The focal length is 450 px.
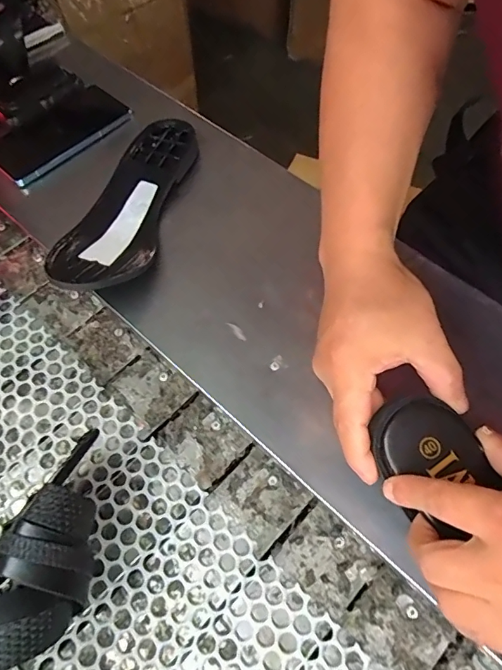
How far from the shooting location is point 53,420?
0.390m

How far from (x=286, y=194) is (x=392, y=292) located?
8.88 inches

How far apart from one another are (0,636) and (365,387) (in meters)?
0.246

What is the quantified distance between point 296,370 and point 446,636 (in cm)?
21.5

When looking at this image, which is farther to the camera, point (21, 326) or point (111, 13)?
point (111, 13)

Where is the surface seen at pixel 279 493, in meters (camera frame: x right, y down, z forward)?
(0.023, 0.126, 0.361)

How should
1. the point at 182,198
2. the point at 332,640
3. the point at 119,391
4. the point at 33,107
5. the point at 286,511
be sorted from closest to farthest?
1. the point at 332,640
2. the point at 286,511
3. the point at 119,391
4. the point at 182,198
5. the point at 33,107

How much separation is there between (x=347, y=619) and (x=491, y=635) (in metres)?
0.128

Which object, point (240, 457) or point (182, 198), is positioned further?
point (182, 198)

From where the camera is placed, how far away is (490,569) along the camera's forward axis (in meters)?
0.211

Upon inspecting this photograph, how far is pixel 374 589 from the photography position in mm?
330

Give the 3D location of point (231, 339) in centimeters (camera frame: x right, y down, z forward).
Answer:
(-1.8, 0.4, 40.1)

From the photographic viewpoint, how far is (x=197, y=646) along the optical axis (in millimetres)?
313

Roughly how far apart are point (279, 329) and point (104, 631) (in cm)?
26.3

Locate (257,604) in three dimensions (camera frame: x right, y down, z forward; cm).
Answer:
(0.4, 19.2, 32.4)

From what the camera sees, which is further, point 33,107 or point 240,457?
point 33,107

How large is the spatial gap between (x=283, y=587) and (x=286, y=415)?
12.5cm

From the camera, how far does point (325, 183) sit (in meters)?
0.333

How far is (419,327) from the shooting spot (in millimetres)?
279

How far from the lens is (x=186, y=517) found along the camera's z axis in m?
0.354

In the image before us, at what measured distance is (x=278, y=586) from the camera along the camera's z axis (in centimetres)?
33.0

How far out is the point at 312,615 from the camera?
321mm

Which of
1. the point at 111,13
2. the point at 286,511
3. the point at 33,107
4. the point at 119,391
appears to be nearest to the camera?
the point at 286,511
